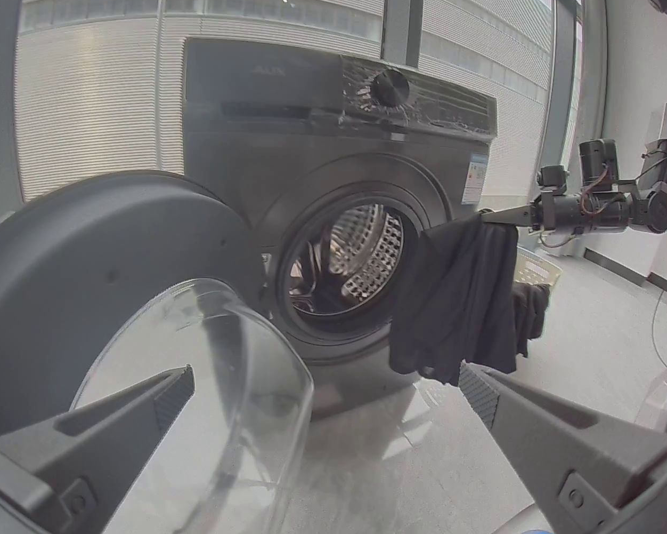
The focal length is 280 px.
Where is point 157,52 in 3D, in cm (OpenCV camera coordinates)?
(-56.4, -67.3, 61.7)

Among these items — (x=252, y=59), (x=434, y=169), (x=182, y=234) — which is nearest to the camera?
(x=182, y=234)

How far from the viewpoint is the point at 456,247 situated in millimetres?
368

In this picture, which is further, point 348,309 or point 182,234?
point 348,309

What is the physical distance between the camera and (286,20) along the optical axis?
0.723 meters

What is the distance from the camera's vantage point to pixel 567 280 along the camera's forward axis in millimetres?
1583

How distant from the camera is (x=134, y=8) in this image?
1.685 ft

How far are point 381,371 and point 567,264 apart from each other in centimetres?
206.9

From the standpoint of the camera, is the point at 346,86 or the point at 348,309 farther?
the point at 348,309

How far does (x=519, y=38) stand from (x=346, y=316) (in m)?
1.814

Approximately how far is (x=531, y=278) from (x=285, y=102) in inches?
46.07

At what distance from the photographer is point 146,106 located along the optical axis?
686mm

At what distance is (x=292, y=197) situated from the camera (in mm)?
399

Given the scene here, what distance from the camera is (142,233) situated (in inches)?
5.70

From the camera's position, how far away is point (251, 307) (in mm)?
360

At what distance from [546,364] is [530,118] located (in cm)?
148.3

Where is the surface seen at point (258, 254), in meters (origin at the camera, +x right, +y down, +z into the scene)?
(-0.096, -0.015, 0.347)

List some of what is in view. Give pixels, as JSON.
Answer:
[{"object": "windows", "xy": [98, 78]}]
